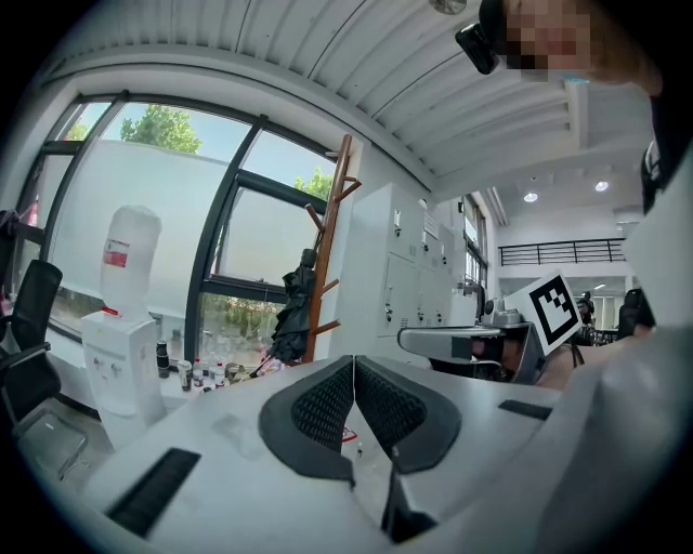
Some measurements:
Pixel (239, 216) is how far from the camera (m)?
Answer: 1.12 m.
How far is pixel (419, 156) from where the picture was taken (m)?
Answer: 1.68 m.
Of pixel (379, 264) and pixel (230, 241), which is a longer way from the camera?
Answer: Pixel (230, 241).
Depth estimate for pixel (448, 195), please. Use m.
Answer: 1.90 m.
